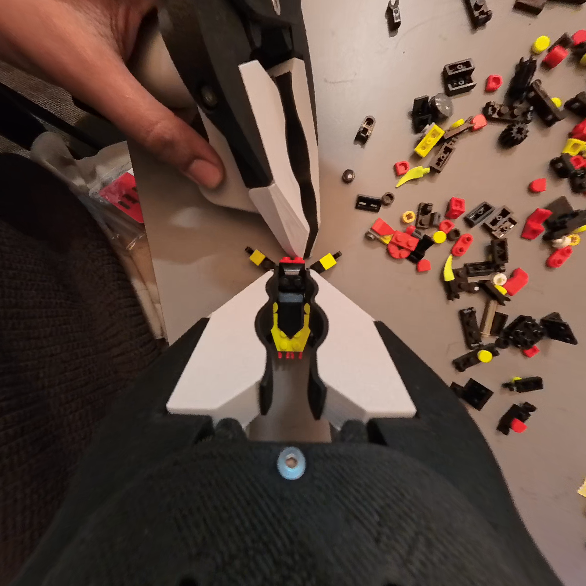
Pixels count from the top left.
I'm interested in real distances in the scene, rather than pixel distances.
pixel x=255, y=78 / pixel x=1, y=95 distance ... 330 mm
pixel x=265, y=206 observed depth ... 122 mm
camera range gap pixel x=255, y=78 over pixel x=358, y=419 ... 27 mm
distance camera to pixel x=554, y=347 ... 169 mm
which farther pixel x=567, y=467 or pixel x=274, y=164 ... pixel x=567, y=467
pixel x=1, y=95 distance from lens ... 241 mm
